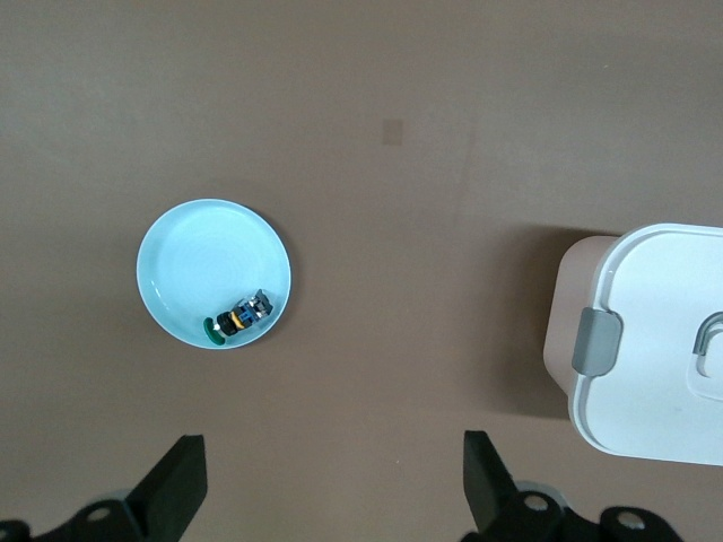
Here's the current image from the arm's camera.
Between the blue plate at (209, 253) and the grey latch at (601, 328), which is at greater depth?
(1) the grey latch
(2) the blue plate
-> 2
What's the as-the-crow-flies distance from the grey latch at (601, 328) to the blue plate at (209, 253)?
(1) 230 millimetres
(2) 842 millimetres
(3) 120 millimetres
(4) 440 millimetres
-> 4
